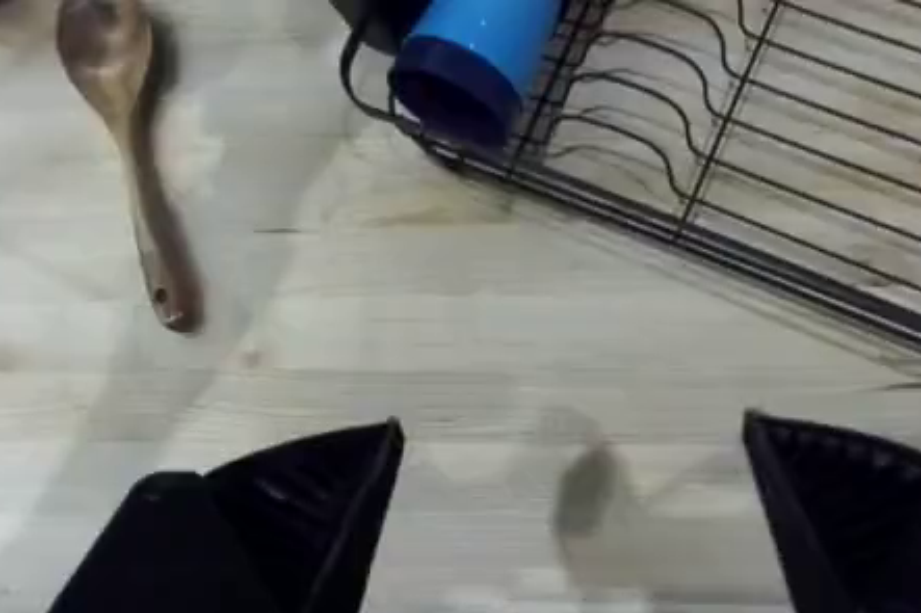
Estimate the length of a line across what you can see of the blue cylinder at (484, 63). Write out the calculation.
True size: about 7.2 cm
Edges: (406, 34), (533, 81)
Size in pixels = sqrt((533 - 406)^2 + (81 - 34)^2) = 135 px
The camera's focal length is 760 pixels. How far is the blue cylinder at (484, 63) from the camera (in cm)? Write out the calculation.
Depth = focal length * true size / size in pixels = 760 * 7.2 / 135 = 40.5 cm
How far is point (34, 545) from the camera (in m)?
0.478
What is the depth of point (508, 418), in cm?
45.7
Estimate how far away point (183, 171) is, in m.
0.510
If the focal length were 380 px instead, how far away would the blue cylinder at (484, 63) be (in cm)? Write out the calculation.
Depth = focal length * true size / size in pixels = 380 * 7.2 / 135 = 20.3 cm
